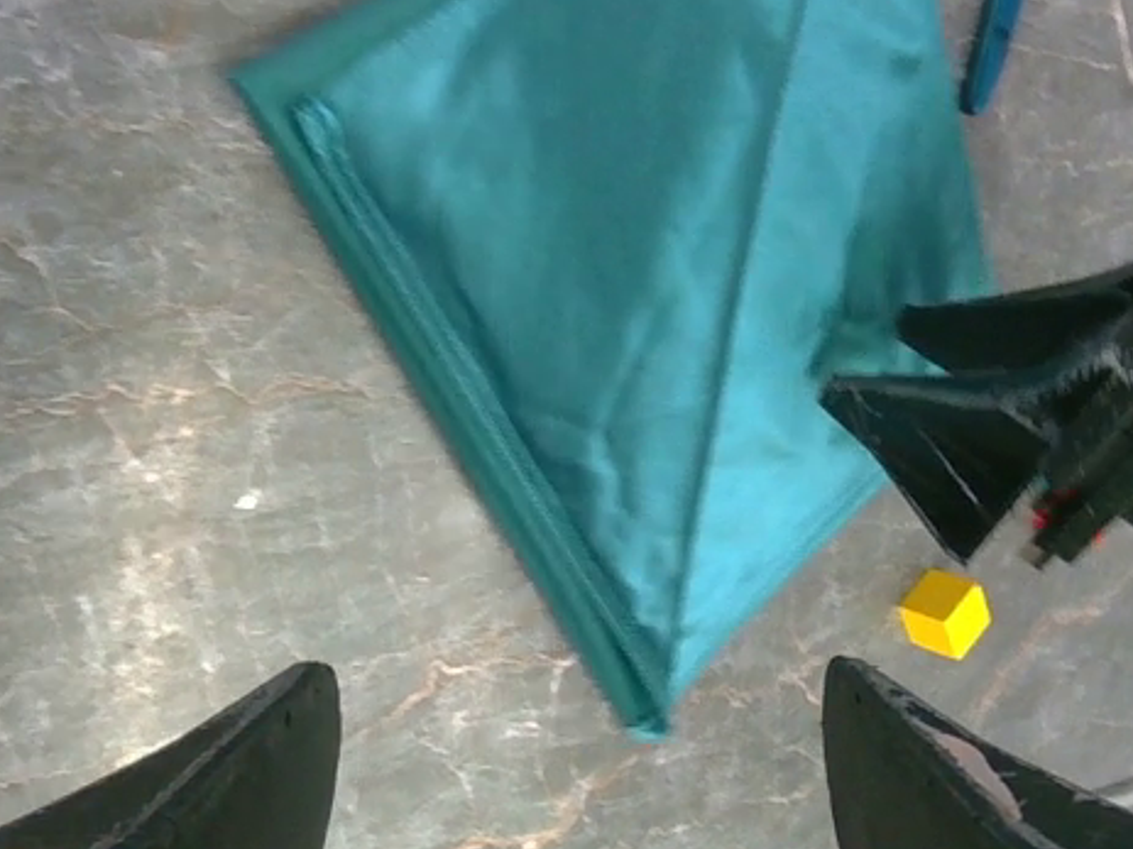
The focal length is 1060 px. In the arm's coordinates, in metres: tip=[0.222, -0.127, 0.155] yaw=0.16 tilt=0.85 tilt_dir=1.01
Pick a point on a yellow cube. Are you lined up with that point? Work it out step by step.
Yellow cube: pixel (943, 610)
Spot straight below the gripper: (220, 495)
Error right in the picture ≈ 0.295 m
Error up in the picture ≈ -0.092 m
Picture right, in the arm's axes = (cos(yaw), sin(yaw)) = (cos(0.16), sin(0.16)) = (0.987, 0.159)
Picture up, in the arm's axes = (-sin(yaw), cos(yaw)) = (-0.159, 0.987)
Move = error right · picture right + error up · picture up = 0.295 · (0.987, 0.159) + (-0.092) · (-0.159, 0.987) = (0.306, -0.044) m
Target = tip + move = (0.222, -0.127) + (0.306, -0.044) = (0.528, -0.171) m
Length of the move = √(0.306² + (-0.044)²) = 0.309 m
Lined up (within 0.02 m)? 0.309 ≥ 0.02, so no
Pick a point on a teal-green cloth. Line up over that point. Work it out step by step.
Teal-green cloth: pixel (627, 157)
Spot straight below the gripper: (220, 495)
Error right in the picture ≈ 0.126 m
Error up in the picture ≈ 0.084 m
Picture right, in the arm's axes = (cos(yaw), sin(yaw)) = (cos(0.16), sin(0.16)) = (0.987, 0.159)
Picture up, in the arm's axes = (-sin(yaw), cos(yaw)) = (-0.159, 0.987)
Move = error right · picture right + error up · picture up = 0.126 · (0.987, 0.159) + 0.084 · (-0.159, 0.987) = (0.111, 0.103) m
Target = tip + move = (0.222, -0.127) + (0.111, 0.103) = (0.333, -0.024) m
Length of the move = √(0.111² + 0.103²) = 0.151 m
Lined up before the move (within 0.02 m)? 0.151 ≥ 0.02, so no
